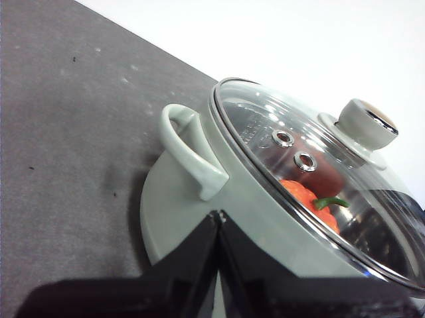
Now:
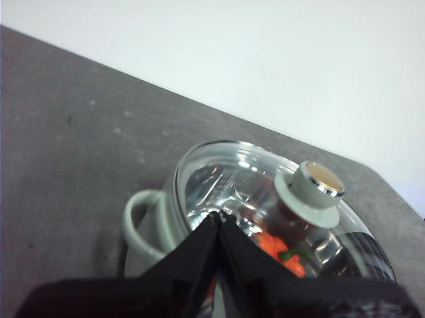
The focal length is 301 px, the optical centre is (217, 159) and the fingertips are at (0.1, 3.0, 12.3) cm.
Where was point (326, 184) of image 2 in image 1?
[382, 118]
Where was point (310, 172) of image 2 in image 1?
[364, 106]
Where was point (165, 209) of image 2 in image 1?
[203, 129]
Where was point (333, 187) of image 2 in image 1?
[387, 123]
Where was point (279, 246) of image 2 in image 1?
[311, 196]
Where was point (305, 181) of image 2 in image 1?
[360, 113]
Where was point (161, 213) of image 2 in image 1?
[198, 132]
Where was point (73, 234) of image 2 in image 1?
[79, 166]
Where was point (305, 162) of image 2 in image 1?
[356, 99]
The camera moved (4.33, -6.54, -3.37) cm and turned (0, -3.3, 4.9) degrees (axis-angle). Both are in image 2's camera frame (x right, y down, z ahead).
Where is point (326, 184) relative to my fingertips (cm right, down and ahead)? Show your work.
Match in image 1: (382, 118)
Lens distortion: small
With the camera's turn undone = (382, 118) rotated by (0, 3.3, -4.9) degrees = (401, 101)
Shift in y = 101 − 184 = -83 px
Pixels from centre = 101 − 159 = -58 px
Depth = (focal length × move down − pixels from centre × move ahead) ÷ shift = (301 × (-6.54) − (-58) × (-3.37)) ÷ (-83) = (-1968.54 − 195.46) ÷ (-83) = -2164 ÷ (-83) = 26.1 cm
Right of the camera = (x − centre x) × depth ÷ focal length = (326 − 217) × 26.1 ÷ 301 = 9.5 cm
Down from the camera = (y − centre y) × depth ÷ focal length = (184 − 159) × 26.1 ÷ 301 = 2.2 cm
From the fingertips = (right, down, depth) − fingertips = (9.5, 2.2, 26.1) − (0.1, 3.0, 12.3) = (9.4, -0.8, 13.8) cm
Between the fingers? no
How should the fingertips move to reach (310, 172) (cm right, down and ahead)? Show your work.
Match in image 1: (364, 106)
Lens distortion: small
With the camera's turn undone = (364, 106) rotated by (0, 3.3, -4.9) degrees = (381, 91)
Shift in y = 91 − 172 = -81 px
Pixels from centre = 91 − 159 = -68 px
Depth = (focal length × move down − pixels from centre × move ahead) ÷ shift = (301 × (-6.54) − (-68) × (-3.37)) ÷ (-81) = (-1968.54 − 229.16) ÷ (-81) = -2197.7 ÷ (-81) = 27.1 cm
Right of the camera = (x − centre x) × depth ÷ focal length = (310 − 217) × 27.1 ÷ 301 = 8.4 cm
Down from the camera = (y − centre y) × depth ÷ focal length = (172 − 159) × 27.1 ÷ 301 = 1.2 cm
From the fingertips = (right, down, depth) − fingertips = (8.4, 1.2, 27.1) − (0.1, 3.0, 12.3) = (8.3, -1.8, 14.8) cm
Between the fingers? no
